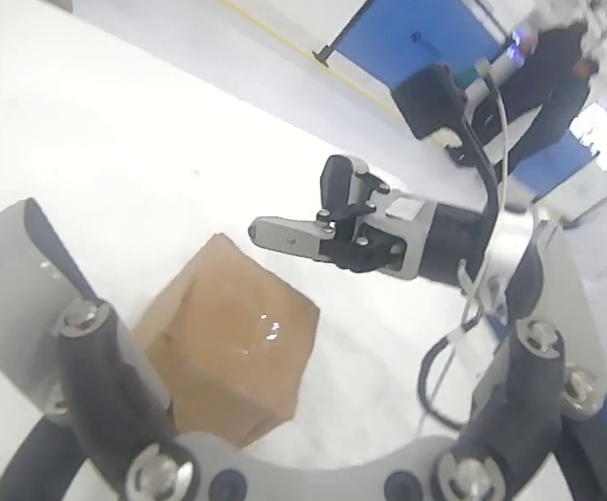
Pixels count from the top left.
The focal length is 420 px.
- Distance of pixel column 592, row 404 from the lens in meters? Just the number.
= 0.080
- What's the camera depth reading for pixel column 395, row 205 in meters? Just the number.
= 0.288
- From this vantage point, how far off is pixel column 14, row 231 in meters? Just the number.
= 0.094
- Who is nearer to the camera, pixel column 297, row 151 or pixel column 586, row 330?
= pixel column 586, row 330
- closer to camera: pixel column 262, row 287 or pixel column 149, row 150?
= pixel column 262, row 287
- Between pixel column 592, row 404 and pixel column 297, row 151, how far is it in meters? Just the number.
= 0.526
